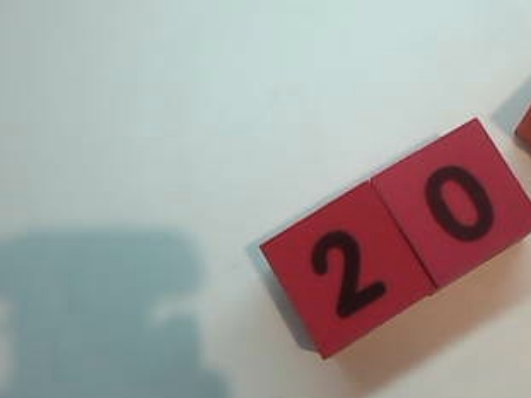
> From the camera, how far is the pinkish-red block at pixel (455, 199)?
The camera is 12.0 inches from the pinkish-red block at pixel (455, 199).
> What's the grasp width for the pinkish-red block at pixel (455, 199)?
1.9 inches, roughly.
